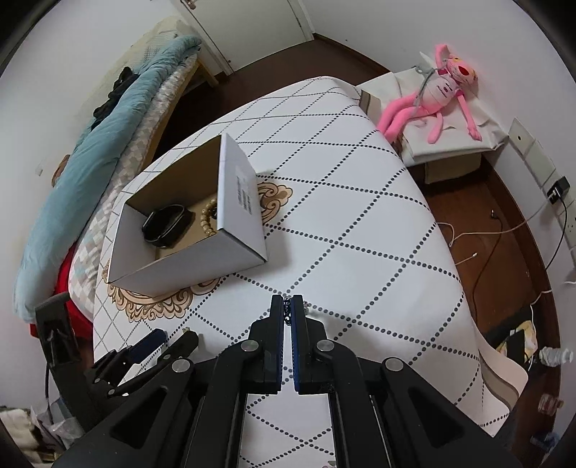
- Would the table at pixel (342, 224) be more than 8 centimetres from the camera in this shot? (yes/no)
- yes
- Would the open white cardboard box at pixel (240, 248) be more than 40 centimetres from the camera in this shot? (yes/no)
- no
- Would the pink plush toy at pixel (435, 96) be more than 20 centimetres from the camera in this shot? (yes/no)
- yes
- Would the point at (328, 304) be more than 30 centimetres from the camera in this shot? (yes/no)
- no
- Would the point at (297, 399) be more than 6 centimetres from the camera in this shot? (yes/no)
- yes
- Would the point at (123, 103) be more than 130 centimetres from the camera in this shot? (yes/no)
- no
